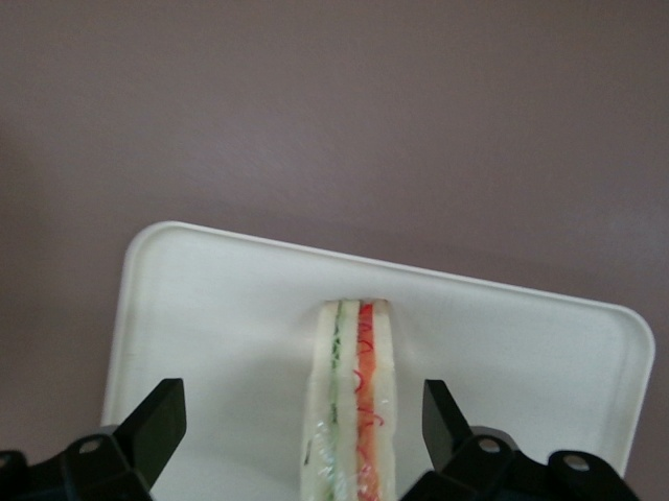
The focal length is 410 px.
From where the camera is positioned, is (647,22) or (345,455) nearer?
(345,455)

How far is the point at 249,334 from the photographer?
29.7 centimetres

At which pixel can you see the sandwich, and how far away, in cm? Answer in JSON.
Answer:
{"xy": [350, 408], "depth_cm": 22.5}

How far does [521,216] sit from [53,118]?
0.34 metres

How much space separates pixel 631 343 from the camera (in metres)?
0.29

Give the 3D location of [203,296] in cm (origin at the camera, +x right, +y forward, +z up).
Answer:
(-9.8, 29.5, -3.0)

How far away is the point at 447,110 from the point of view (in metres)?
0.28

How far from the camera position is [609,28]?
27.8cm

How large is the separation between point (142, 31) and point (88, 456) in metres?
0.29

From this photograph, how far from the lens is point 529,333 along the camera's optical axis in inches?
11.59

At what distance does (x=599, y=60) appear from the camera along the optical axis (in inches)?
11.00

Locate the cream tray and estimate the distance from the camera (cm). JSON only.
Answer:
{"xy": [210, 314], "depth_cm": 29.6}

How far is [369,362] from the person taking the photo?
244 mm

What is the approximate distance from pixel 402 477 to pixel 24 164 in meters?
0.36

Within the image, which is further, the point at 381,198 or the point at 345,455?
the point at 381,198

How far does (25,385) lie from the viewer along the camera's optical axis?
30.4 centimetres

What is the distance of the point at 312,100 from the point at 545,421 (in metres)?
0.29

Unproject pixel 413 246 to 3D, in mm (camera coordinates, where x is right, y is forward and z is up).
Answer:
(55, 292, 7)
